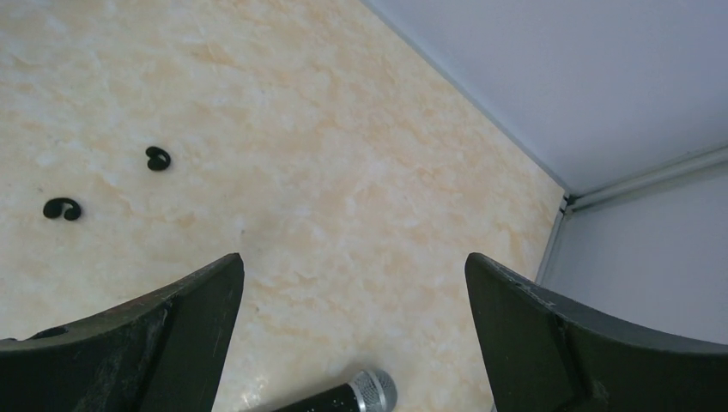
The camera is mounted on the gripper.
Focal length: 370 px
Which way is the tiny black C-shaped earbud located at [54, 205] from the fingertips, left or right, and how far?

About 10.9 inches to the left, I think.

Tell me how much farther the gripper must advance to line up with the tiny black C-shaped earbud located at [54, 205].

5.4 inches along the approach axis.

